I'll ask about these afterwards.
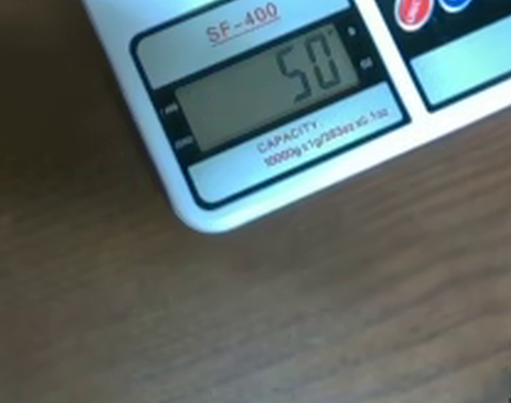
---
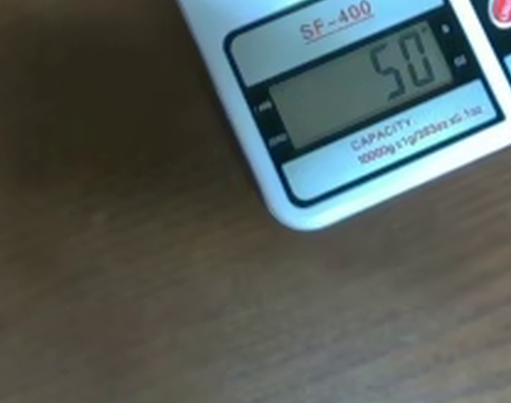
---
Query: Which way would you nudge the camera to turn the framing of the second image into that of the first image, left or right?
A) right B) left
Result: A)
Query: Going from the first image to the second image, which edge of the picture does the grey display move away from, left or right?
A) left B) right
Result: A)
